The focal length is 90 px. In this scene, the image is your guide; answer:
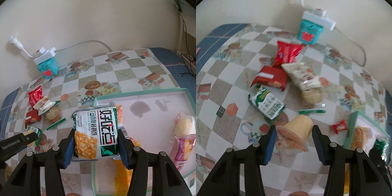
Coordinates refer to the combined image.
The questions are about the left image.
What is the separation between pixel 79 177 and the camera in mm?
150

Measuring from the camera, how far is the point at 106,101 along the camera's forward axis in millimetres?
241

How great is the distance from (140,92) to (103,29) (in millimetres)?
322

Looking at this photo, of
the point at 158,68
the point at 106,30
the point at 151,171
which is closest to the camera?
the point at 151,171

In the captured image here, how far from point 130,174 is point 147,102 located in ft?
0.600

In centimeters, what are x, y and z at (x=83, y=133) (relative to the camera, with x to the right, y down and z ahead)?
(-1.5, 3.7, 9.1)

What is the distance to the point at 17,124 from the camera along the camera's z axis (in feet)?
0.934

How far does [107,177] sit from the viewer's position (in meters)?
0.140

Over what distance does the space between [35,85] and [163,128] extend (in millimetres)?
570

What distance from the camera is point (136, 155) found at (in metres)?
0.063

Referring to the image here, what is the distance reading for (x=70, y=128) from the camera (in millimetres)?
230

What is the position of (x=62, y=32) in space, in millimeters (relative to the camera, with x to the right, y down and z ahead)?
(-150, -293, 309)

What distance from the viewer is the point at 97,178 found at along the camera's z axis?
0.142 meters

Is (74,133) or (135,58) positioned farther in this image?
(135,58)

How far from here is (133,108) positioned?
225mm

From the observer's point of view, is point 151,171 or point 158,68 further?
point 158,68

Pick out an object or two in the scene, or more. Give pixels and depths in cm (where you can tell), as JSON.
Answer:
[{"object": "tray", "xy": [193, 105]}, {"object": "biscuit packet", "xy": [96, 132], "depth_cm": 9.2}]

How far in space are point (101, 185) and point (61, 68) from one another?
0.494 metres
